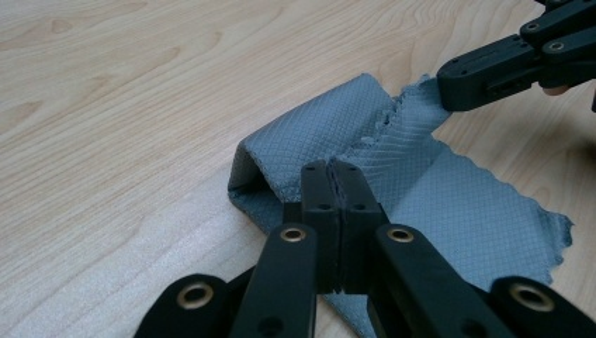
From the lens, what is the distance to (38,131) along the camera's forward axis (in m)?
0.149

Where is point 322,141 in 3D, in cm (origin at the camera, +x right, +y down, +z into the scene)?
(1.0, -1.2, 12.8)

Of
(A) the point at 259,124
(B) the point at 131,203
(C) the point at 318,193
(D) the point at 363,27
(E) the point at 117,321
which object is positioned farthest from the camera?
(D) the point at 363,27

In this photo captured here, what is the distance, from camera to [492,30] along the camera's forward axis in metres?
0.293

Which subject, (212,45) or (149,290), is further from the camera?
(212,45)

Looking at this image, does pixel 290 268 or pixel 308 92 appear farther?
pixel 308 92

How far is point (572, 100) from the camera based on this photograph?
24.4cm

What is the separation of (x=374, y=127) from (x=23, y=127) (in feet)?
0.565

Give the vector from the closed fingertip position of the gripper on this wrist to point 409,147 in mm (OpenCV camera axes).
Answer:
(43, -18, 29)

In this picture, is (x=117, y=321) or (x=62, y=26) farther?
(x=62, y=26)

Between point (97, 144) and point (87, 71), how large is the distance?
0.057 m

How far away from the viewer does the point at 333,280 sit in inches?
3.11

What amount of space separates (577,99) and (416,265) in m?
0.286

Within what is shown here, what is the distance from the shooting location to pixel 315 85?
0.203m

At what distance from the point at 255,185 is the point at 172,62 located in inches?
4.34

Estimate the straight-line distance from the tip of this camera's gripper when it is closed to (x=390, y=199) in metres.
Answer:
0.057

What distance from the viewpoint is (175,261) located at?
126mm

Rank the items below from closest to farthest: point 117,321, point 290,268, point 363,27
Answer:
point 290,268 < point 117,321 < point 363,27

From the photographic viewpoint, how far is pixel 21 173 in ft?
0.446

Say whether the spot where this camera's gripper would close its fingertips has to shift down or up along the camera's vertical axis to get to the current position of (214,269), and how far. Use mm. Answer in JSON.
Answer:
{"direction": "down", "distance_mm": 34}

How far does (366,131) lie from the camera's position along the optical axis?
0.145 meters

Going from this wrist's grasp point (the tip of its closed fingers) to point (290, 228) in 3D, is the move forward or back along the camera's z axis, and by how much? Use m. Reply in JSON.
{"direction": "back", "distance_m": 0.041}

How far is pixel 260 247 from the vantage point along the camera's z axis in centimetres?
13.5

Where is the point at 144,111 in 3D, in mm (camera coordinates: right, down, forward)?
(-85, -32, 167)

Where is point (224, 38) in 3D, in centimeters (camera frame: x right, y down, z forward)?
(-5.2, -9.2, 21.5)

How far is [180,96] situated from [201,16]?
0.284 feet

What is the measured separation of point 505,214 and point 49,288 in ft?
0.698
